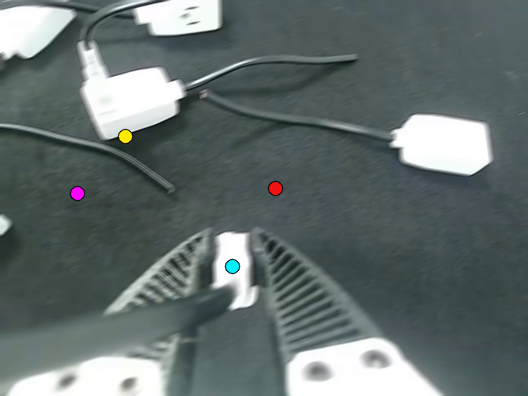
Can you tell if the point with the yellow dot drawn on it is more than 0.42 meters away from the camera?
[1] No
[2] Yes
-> 1
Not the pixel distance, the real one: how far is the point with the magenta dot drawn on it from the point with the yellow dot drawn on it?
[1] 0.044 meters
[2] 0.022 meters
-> 1
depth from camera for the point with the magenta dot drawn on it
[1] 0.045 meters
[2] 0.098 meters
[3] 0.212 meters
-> 3
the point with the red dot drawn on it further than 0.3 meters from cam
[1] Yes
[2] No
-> 2
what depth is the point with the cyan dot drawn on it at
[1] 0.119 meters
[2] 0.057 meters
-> 1
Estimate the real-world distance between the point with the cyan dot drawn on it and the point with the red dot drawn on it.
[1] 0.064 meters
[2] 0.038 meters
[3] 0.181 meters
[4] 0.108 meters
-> 4
